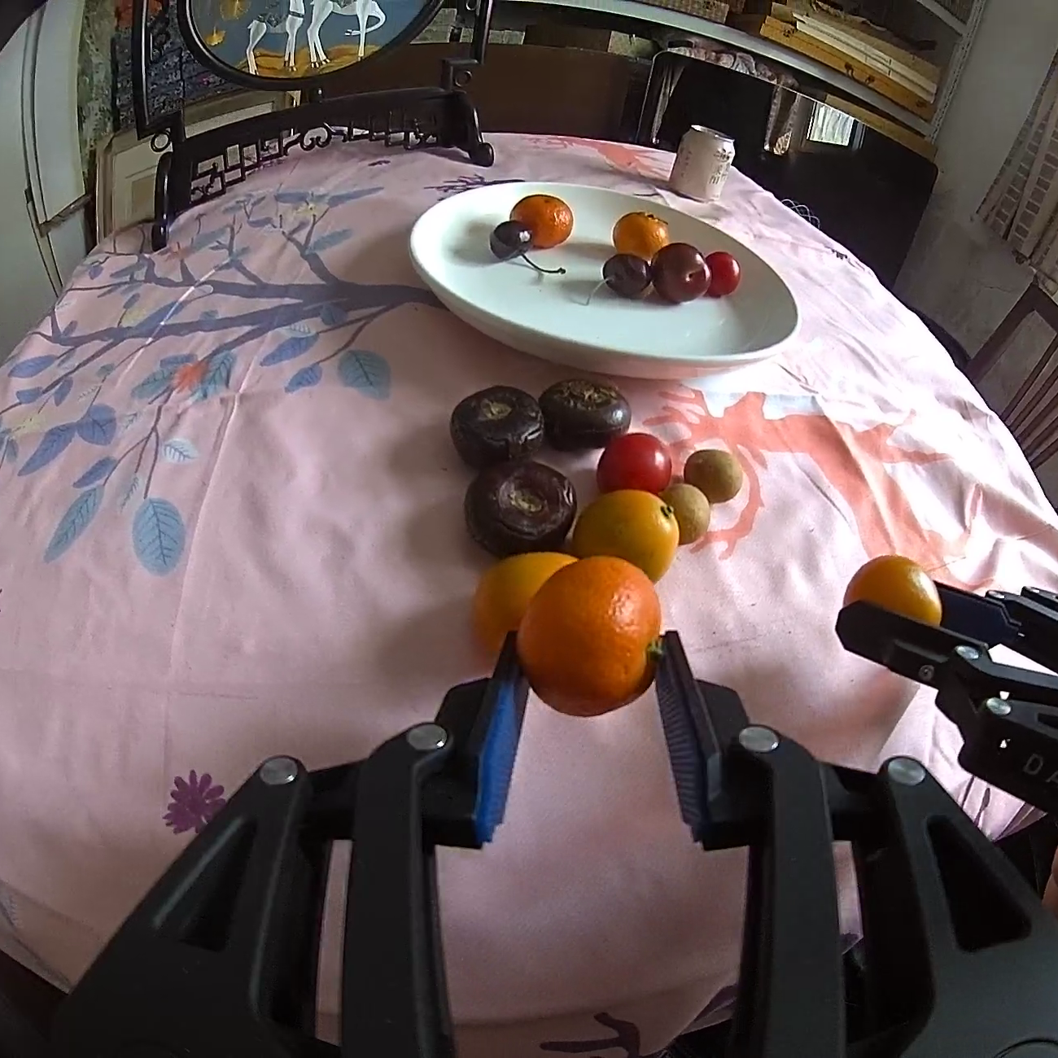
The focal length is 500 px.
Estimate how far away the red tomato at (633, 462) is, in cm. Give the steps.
True span ≈ 3.0 cm
Edges: (598, 462), (671, 463)
Apparent span = √((671 − 598)² + (463 − 462)²) = 73 px
Depth = focal length × true span / apparent span = 500 × 3.0 / 73 = 20.5 cm
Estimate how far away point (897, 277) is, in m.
1.306
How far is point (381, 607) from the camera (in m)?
0.163
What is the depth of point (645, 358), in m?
0.218
